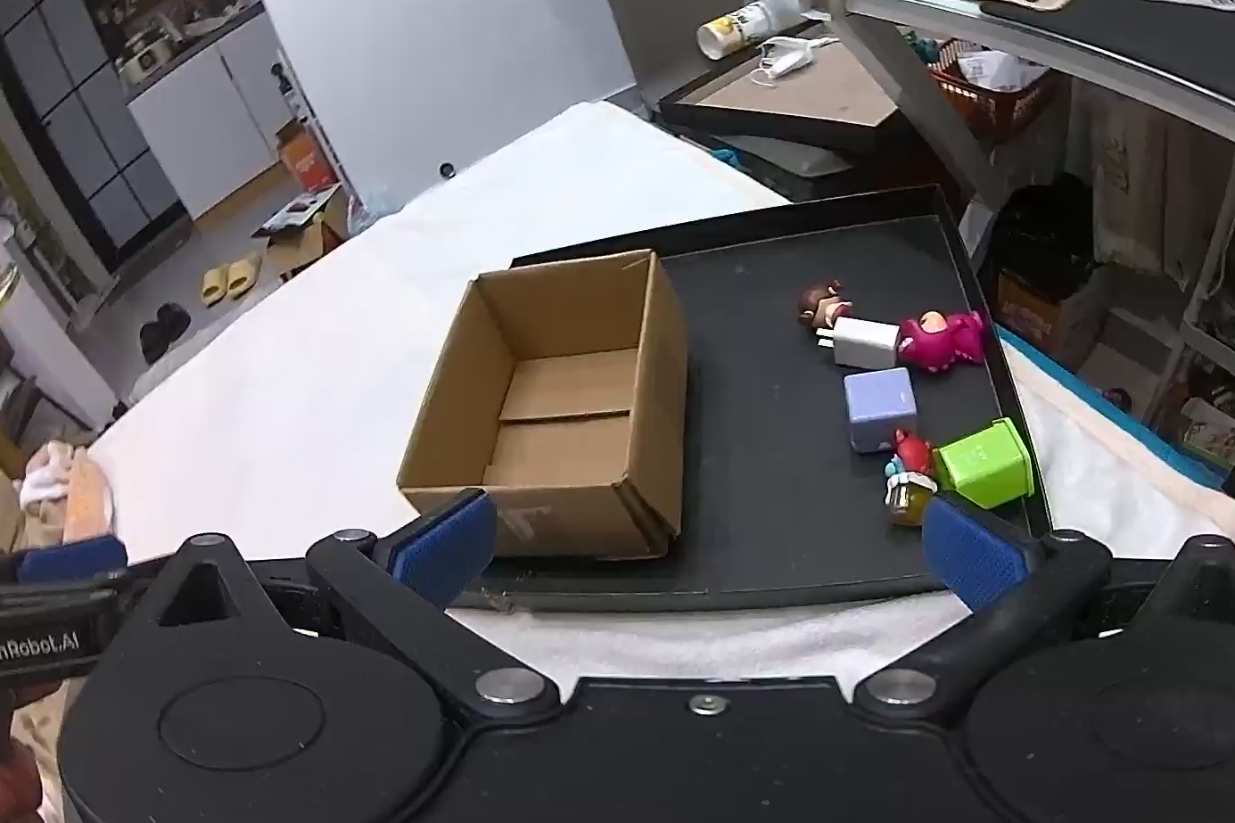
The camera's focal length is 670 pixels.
How far should the jaws open to grab the lavender cube? 4.4 cm.
Tell me: the green block or the cardboard box at (552,404), which is nearer the camera? The green block.
Along the viewing direction, how far away is the black tray at (785,516)? 42.1 cm.
Looking at this photo, what's the depth of the lavender cube? 41.8 cm.
